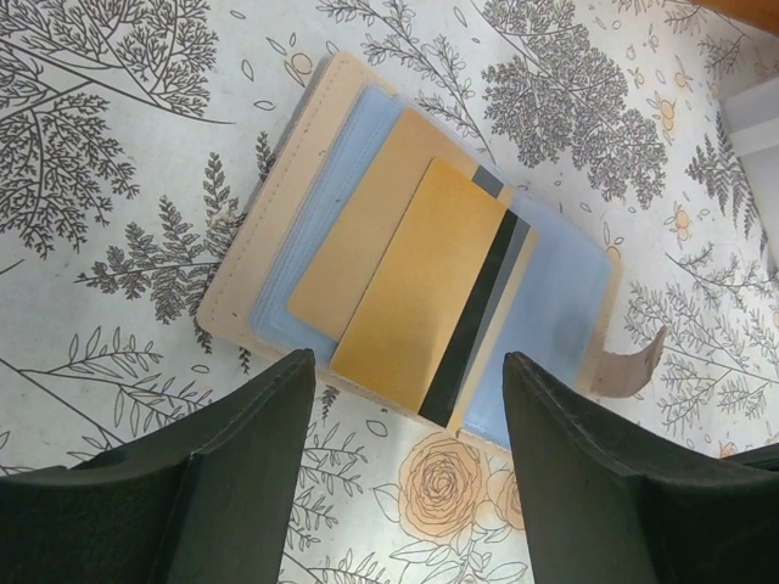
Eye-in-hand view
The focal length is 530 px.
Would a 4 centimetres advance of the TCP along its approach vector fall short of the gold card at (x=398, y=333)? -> nope
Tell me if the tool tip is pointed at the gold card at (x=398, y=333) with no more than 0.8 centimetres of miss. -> nope
